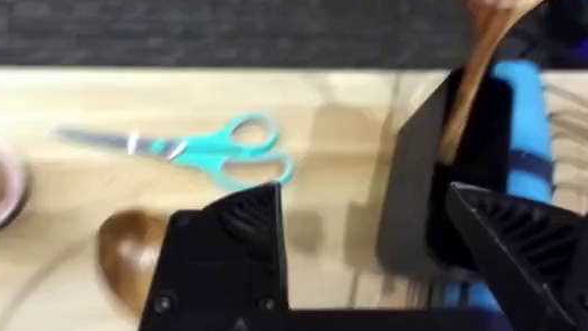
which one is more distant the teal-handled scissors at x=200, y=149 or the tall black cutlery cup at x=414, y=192 teal-handled scissors
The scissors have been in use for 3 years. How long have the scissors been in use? 3 years
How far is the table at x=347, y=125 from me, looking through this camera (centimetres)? 42.4
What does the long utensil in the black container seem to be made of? Wood
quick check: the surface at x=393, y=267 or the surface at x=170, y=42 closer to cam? surface at x=393, y=267
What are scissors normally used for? They are used for cutting things such as paper or packaging.
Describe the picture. A blurry view past black gripper fingers shows teal-handled scissors, brown wooden utensils, a black container and a blue object on a pale wood-look surface.
